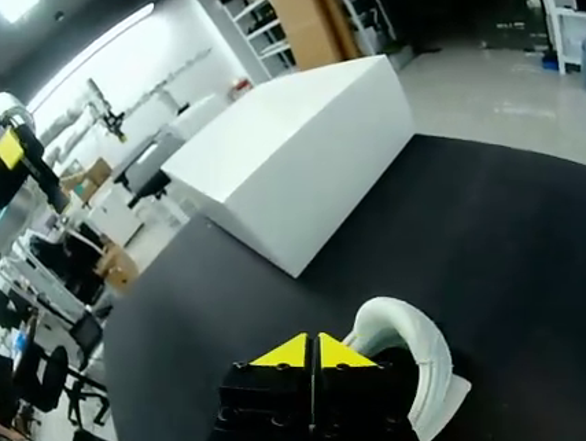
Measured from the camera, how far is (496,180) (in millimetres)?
288

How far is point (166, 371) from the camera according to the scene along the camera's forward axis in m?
0.358

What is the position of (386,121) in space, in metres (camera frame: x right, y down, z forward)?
(0.130, -0.141, 0.380)

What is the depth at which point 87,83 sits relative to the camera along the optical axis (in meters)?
1.084

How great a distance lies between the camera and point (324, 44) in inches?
109.79

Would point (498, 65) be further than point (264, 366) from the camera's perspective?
Yes

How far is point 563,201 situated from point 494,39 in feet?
11.429

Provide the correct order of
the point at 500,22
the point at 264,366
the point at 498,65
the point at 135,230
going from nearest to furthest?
the point at 264,366, the point at 498,65, the point at 500,22, the point at 135,230

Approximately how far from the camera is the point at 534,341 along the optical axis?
0.525ft

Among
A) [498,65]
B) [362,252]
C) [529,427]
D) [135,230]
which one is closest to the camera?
[529,427]

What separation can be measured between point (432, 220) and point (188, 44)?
15.891ft

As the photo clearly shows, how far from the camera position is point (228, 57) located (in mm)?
4146

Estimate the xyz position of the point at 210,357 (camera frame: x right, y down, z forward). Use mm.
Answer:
(-109, 175, 336)

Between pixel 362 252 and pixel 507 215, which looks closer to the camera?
pixel 507 215

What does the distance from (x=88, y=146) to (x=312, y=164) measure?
14.259 ft

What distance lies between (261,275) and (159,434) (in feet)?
0.904

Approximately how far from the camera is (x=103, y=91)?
11.096 ft

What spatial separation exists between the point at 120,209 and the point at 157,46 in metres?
2.581

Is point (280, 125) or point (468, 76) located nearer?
point (280, 125)

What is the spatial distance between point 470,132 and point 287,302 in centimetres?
173.4

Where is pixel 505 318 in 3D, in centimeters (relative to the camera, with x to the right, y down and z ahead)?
(18.1, 8.3, 18.9)

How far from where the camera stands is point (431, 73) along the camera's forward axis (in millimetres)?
2301

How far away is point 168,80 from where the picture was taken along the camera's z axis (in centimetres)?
333.3
